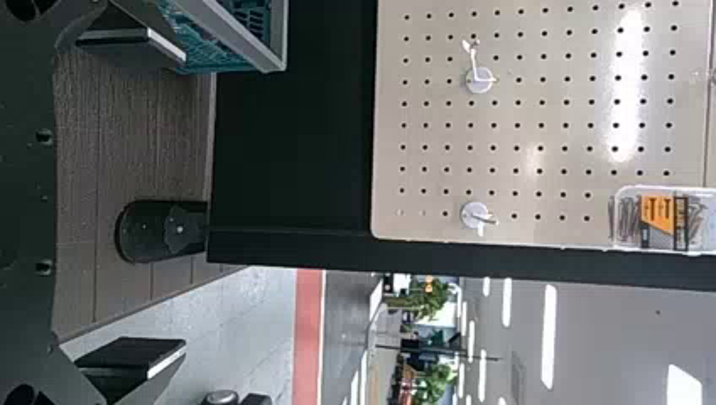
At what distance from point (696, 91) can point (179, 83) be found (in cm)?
64.8

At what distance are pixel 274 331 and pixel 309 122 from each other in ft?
6.750

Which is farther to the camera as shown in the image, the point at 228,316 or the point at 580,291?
the point at 580,291

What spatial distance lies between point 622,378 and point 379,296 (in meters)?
3.101

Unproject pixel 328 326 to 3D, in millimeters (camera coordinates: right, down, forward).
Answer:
(-274, 977, 2840)

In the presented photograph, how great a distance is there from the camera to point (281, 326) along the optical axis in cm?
239.7

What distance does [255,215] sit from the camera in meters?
0.542

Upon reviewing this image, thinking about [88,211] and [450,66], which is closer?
[88,211]

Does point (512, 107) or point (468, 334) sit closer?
point (512, 107)

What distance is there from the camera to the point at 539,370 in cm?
339.4

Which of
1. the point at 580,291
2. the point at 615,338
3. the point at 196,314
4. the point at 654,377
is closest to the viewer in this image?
the point at 196,314

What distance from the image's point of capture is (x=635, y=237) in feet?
1.187

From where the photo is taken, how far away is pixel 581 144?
0.456m

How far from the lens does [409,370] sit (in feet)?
16.426

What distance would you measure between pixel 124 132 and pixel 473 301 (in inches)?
189.19

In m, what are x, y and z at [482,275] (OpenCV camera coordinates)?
(0.156, 0.099, 0.483)

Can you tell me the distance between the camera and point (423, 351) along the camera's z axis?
5.001 meters

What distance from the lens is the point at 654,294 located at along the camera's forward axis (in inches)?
94.42

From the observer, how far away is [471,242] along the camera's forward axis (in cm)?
47.8

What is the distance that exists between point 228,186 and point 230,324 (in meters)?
1.433

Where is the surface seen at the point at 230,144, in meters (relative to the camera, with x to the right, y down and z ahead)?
(-0.201, -0.085, 0.553)

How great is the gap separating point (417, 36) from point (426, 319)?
505.8 cm

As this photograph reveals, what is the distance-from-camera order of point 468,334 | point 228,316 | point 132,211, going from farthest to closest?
point 468,334 → point 228,316 → point 132,211
